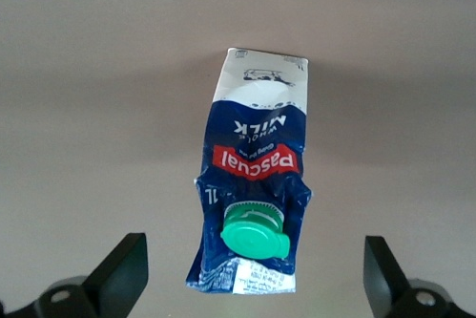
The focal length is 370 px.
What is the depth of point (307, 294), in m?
0.52
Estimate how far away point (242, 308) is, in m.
0.54
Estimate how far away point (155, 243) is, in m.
0.47
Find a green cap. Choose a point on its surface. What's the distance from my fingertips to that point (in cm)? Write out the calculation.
Where the fingertips would meet: at (259, 244), depth ≈ 16.4 cm
Green cap: at (253, 230), depth ≈ 17.9 cm
Ahead = object depth − fingertip depth = 17.9 − 16.4 = 1.5 cm
Right of the fingertips ≈ -0.4 cm
Down from the fingertips ≈ -0.1 cm
Total distance = √(ahead² + right² + down²) = √(1.5² + (-0.4)² + (-0.1)²) = 1.6 cm
